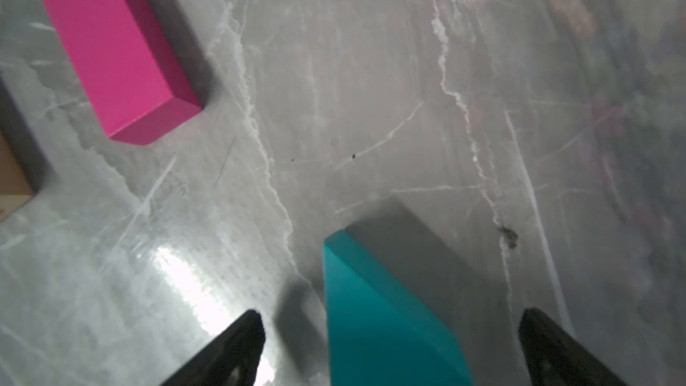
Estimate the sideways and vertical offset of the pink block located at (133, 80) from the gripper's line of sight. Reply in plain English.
3.8 in left and 2.9 in up in the end effector's frame.

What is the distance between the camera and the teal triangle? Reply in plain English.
3.1 in.

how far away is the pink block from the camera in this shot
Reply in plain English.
Close to 3.8 in.

